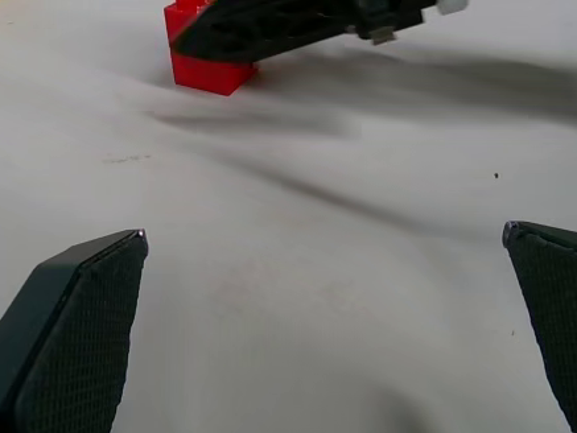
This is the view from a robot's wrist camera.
Does the spot at pixel (102, 299) appear closer to the camera than the spot at pixel (106, 148) in this picture? True or false? True
Does the spot at pixel (555, 276) appear closer to the camera than the spot at pixel (374, 169) in this picture? True or false? True
Please tell me the depth of the spot at pixel (489, 198) as seen from the camera. 189 millimeters
what is distance between the spot at pixel (374, 169) and the spot at pixel (489, 198) 43 millimeters
From where this photo was taken, how far away is the spot at pixel (325, 186)? 195 millimeters
At what distance from the camera does the spot at pixel (87, 168) appear? 205 millimeters
